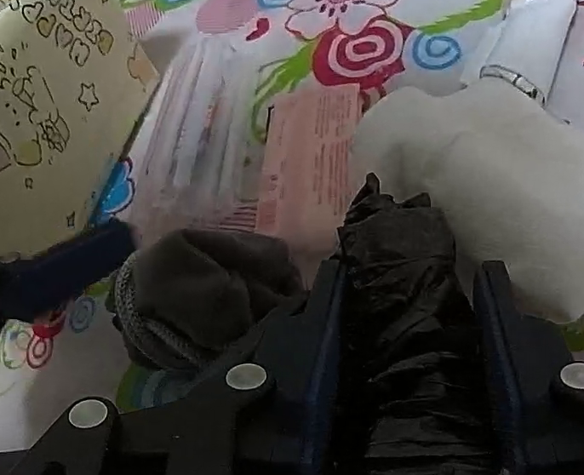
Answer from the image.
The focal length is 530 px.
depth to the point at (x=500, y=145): 13.7cm
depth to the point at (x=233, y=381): 8.5cm
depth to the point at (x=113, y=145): 24.6cm
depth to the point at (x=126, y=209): 23.3cm
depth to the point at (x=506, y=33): 18.7cm
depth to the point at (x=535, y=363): 8.1cm
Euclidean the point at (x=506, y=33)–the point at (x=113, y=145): 18.8cm
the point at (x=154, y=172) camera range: 23.9cm
